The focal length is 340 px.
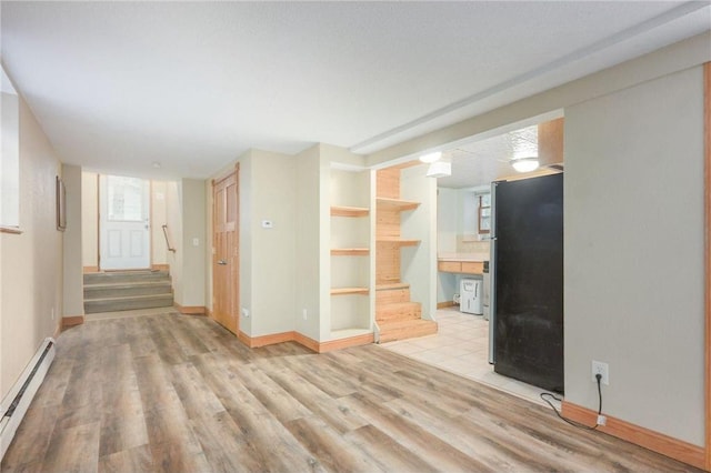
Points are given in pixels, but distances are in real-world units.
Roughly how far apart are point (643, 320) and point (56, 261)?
18.8ft

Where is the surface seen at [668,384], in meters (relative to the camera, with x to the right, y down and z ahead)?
(1.69, 0.80, 1.86)

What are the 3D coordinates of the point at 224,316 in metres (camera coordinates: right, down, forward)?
(-1.88, 1.16, 4.96)

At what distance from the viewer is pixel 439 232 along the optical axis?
6.62 meters

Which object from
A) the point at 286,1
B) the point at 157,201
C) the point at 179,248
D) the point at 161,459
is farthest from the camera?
the point at 157,201

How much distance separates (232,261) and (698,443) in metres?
4.49

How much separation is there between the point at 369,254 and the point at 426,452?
251 cm

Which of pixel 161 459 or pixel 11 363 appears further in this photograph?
pixel 11 363

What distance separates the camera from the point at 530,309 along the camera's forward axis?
9.28ft

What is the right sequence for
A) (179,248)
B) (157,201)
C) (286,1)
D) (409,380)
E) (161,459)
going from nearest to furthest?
(286,1) → (161,459) → (409,380) → (179,248) → (157,201)

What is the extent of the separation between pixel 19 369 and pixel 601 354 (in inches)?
158

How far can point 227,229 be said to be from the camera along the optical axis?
4.88 meters

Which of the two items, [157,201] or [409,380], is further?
[157,201]

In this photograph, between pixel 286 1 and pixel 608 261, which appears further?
pixel 608 261

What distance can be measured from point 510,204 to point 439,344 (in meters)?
1.92

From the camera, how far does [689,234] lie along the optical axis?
71.1 inches

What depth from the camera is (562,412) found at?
7.59ft

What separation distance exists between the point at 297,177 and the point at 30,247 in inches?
101

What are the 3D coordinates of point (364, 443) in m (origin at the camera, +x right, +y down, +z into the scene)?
(0.05, 1.20, 2.00)

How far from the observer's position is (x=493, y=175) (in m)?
5.61

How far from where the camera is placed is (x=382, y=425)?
7.22 feet

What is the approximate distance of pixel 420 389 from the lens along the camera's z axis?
2.79m

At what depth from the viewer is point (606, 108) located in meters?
2.13
